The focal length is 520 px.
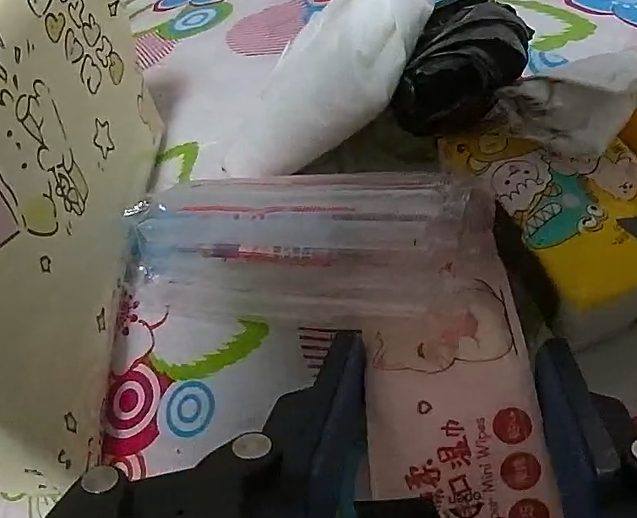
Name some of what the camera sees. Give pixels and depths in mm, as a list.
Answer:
- wipes pack (470, 436): 106 mm

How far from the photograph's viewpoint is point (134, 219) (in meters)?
0.18

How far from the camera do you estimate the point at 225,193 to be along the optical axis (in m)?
0.15

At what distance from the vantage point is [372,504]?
0.10 m

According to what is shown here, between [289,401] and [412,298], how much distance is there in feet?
0.14

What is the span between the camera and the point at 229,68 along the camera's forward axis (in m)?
0.24

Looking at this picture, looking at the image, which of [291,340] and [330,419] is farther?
[291,340]

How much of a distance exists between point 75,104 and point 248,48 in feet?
0.44

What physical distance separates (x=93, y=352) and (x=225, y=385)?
0.126 ft

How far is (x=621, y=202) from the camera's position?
0.382ft

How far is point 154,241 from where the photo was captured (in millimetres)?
156

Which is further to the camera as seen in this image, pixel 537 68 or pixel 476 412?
pixel 537 68

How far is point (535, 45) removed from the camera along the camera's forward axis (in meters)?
0.21

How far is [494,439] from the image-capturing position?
0.10m

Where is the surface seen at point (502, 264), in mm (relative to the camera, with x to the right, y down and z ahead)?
(48, 2, 130)

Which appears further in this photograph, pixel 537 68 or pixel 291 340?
pixel 537 68

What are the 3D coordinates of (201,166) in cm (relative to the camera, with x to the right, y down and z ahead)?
(-4.7, -3.5, 19.8)

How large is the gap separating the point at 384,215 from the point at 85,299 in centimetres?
8.5
